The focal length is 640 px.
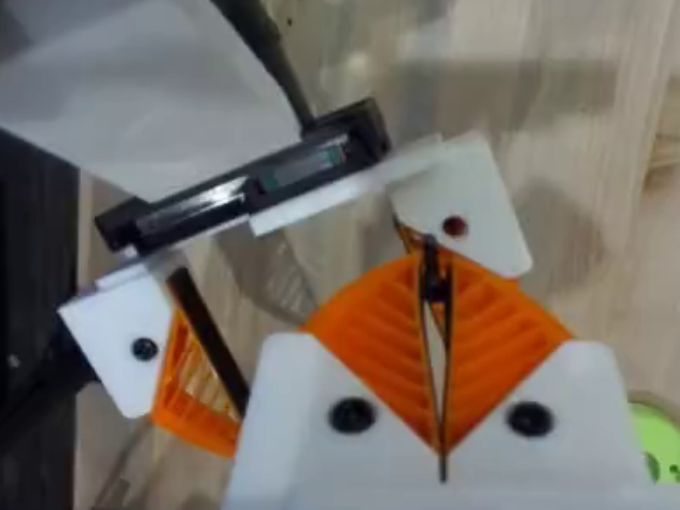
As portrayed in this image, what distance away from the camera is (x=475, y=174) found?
22.2 cm

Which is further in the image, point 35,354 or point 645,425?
point 35,354

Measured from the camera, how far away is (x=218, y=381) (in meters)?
0.267

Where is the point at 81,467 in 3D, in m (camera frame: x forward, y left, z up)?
(0.502, 0.188, -0.156)

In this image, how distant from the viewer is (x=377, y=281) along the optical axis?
182 mm

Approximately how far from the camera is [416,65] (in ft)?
1.279

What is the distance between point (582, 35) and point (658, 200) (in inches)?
4.50

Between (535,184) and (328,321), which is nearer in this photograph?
(328,321)

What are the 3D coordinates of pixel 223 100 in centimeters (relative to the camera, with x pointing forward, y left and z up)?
(18.3, 3.2, 4.3)

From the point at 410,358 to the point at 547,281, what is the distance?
275mm

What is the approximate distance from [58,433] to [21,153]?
648 millimetres

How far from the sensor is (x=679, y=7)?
0.357 meters

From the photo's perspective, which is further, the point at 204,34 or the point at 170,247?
the point at 170,247

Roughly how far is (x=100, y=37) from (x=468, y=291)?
0.357 ft

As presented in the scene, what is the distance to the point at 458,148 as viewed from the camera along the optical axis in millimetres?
220

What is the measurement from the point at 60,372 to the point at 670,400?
39.6 centimetres

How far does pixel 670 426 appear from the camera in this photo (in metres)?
0.404

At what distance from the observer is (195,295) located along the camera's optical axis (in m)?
0.271

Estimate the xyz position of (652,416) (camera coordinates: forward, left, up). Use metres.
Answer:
(0.405, -0.208, -0.108)

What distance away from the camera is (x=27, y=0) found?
12.6cm

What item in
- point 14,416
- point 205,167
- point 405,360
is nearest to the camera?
point 405,360

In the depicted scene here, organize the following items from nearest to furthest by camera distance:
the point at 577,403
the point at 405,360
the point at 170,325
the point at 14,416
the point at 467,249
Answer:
the point at 577,403, the point at 405,360, the point at 467,249, the point at 170,325, the point at 14,416

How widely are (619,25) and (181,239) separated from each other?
0.942 feet
